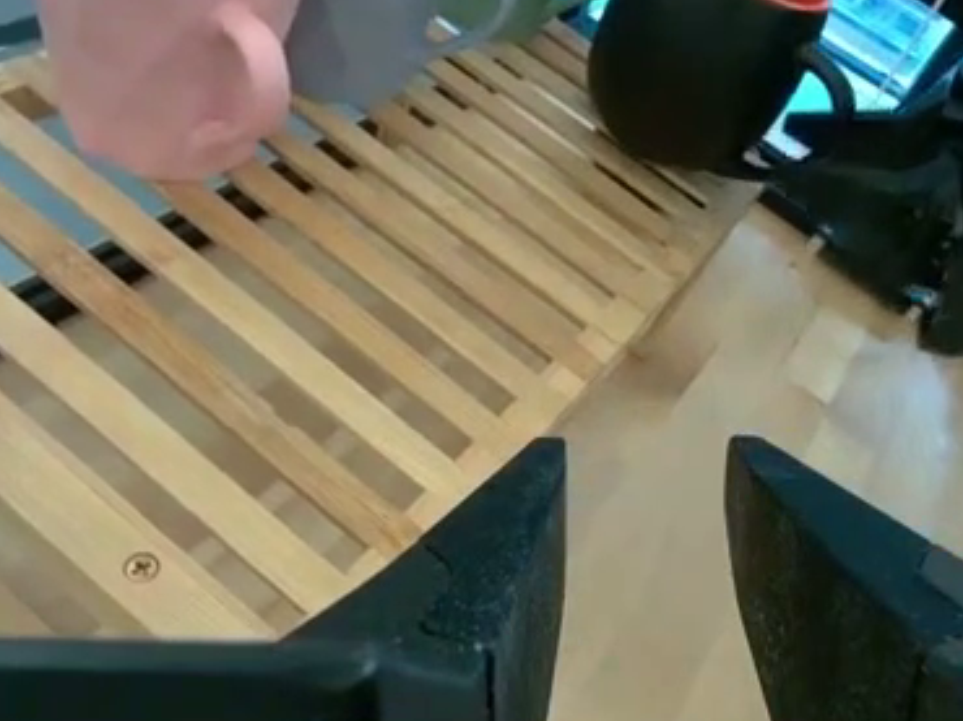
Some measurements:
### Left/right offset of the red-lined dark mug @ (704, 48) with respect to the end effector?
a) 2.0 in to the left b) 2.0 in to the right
b)

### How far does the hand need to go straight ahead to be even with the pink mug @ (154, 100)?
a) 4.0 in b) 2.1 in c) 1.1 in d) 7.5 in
d)

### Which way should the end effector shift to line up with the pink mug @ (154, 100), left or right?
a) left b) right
a)

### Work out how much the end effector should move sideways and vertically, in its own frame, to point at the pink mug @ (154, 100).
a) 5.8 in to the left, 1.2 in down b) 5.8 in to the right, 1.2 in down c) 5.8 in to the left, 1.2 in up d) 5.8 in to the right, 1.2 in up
c)

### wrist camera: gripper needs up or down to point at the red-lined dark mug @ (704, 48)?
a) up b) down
a)

